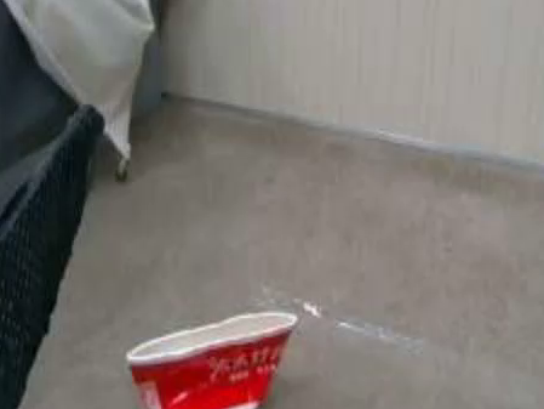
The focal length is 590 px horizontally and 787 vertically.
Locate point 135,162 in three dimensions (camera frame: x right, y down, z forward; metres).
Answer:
(-0.230, -0.054, 1.016)

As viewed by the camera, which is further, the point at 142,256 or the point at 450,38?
the point at 450,38

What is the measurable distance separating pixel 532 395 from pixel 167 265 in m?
0.45

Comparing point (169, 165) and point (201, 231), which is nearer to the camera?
point (201, 231)

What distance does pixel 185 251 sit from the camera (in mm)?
814

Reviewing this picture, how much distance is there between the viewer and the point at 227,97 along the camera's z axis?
1161mm

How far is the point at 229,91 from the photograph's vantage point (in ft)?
3.79

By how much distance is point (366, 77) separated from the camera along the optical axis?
3.411 ft

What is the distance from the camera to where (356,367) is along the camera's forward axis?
0.64 metres

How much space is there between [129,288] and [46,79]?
247mm

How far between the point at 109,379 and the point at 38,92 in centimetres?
33.0

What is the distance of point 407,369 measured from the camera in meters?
0.64

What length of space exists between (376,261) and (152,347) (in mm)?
352

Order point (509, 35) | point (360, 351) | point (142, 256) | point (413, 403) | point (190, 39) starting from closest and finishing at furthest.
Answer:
point (413, 403) → point (360, 351) → point (142, 256) → point (509, 35) → point (190, 39)

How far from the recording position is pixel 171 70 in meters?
1.19

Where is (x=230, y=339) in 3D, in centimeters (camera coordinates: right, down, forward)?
(-3.7, 9.1, 54.8)

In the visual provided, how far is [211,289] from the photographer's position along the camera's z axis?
2.470 feet

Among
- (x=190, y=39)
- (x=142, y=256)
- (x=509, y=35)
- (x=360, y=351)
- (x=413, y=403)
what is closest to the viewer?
(x=413, y=403)

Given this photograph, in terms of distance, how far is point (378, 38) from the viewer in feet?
3.31

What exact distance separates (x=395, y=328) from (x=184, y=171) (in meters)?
0.44

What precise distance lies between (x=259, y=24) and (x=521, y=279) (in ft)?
1.90

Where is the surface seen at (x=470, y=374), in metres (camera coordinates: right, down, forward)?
(0.212, 0.136, 0.628)

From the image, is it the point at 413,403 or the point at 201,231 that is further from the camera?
the point at 201,231
